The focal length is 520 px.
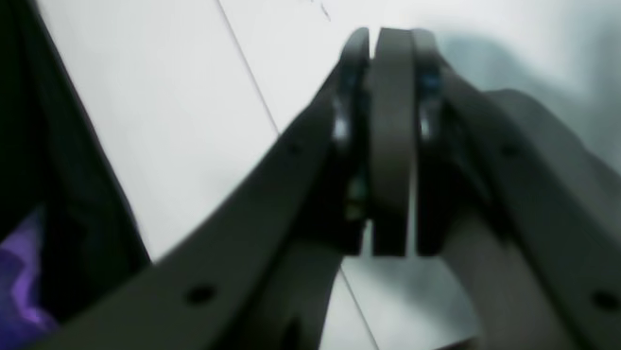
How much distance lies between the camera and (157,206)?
216 millimetres

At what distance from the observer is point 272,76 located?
0.586 ft

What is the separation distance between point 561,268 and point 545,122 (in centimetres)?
8.6

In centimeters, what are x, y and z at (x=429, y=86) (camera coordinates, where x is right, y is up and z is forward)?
(2.1, 1.6, 8.9)

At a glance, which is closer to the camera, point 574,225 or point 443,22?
point 574,225

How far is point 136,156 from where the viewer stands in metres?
0.218

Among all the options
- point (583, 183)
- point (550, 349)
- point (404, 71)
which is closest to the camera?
point (550, 349)

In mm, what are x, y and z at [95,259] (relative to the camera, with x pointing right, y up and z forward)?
(-84, -33, 233)

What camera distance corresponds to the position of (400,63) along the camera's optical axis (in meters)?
0.093

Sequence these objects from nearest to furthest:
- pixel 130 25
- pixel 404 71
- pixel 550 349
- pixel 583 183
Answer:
pixel 550 349 → pixel 404 71 → pixel 583 183 → pixel 130 25

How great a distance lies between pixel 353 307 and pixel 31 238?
0.472ft

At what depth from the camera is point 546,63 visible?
0.131 meters

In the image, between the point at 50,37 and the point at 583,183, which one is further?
the point at 50,37

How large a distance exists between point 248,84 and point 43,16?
0.110 m

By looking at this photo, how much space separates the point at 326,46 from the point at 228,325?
12.2cm

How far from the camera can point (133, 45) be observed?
0.692 ft

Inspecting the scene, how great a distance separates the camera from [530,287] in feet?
0.200

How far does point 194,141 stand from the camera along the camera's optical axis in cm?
20.2

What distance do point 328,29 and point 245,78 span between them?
0.121 feet

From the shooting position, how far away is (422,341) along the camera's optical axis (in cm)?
16.3

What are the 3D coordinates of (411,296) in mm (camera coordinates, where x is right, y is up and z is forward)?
(32, -37, 163)

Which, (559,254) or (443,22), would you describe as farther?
(443,22)
